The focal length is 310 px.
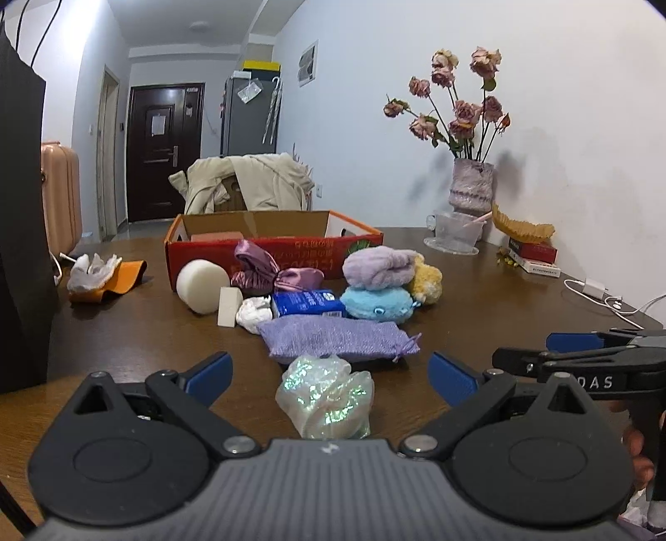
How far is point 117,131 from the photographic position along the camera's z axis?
10.161 ft

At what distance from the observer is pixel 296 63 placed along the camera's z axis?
90.47 inches

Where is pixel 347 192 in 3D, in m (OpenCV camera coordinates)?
(0.091, -0.487, 1.731)

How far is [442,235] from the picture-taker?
0.736 m

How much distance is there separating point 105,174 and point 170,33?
204.3 centimetres

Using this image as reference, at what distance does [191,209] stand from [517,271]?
1108mm

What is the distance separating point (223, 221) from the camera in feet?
1.967

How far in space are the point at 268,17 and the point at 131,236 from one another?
309.5 cm

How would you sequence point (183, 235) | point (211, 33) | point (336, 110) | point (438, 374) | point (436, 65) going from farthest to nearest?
1. point (211, 33)
2. point (336, 110)
3. point (436, 65)
4. point (183, 235)
5. point (438, 374)

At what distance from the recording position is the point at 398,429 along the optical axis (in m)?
0.211

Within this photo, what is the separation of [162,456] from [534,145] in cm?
96.8

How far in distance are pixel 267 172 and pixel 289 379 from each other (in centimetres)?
116.4

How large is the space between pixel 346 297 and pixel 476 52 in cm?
65.5

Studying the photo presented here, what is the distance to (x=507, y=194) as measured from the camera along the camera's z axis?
80.7cm

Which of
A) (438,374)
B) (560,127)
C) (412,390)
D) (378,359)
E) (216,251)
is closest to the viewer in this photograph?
(438,374)

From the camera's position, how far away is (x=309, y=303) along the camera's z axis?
0.343m

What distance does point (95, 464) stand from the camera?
1.60 inches

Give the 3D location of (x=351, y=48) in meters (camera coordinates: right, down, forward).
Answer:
(0.118, -1.368, 1.492)

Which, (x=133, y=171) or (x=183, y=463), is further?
(x=133, y=171)

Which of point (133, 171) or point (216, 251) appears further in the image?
point (133, 171)

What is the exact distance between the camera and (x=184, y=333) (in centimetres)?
30.7

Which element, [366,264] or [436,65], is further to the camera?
[436,65]

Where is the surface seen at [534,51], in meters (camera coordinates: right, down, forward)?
(0.590, -0.657, 0.575)
